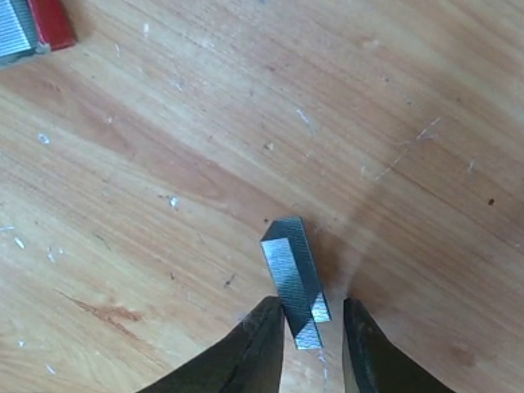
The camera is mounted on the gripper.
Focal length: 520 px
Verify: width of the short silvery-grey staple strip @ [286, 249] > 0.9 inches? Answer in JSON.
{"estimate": false}

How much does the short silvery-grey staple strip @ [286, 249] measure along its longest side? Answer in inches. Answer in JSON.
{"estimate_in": 1.5}

